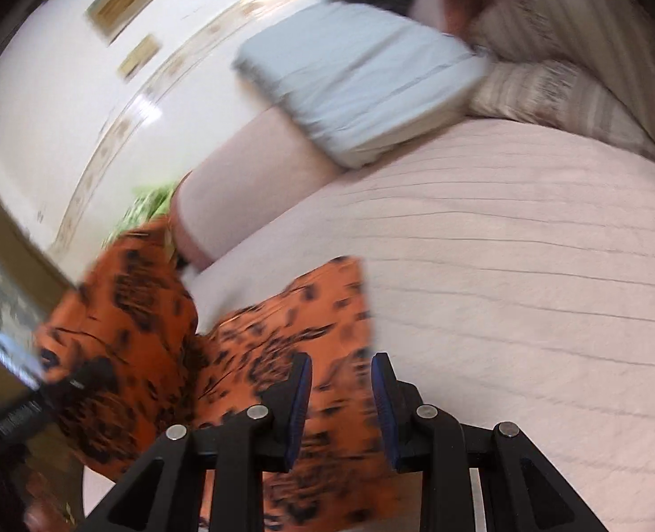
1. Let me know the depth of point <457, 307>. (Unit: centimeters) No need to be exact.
22 cm.
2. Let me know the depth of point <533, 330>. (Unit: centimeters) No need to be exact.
17 cm.
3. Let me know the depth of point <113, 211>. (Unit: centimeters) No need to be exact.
83 cm.
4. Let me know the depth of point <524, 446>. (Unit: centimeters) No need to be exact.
5 cm.
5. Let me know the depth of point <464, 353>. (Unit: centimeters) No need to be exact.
19 cm.
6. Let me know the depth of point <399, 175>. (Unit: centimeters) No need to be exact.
42 cm.
